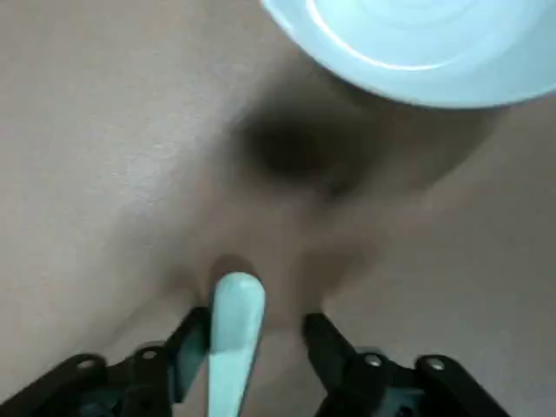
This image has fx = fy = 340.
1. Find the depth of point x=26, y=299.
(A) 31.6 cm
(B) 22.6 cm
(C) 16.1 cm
(C)
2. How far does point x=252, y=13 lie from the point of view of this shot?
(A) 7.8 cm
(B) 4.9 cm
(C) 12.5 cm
(C)
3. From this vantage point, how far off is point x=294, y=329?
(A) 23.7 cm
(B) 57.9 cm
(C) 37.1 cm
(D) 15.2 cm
(D)
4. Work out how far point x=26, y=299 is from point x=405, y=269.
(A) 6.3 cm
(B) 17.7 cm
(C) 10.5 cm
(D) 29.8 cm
(B)
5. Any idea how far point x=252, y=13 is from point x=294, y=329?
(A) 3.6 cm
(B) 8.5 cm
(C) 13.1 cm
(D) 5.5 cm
(C)
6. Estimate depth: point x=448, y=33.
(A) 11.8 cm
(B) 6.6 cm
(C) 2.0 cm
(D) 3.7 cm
(A)
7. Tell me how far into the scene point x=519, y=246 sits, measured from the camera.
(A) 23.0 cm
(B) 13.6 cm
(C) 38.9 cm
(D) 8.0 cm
(B)
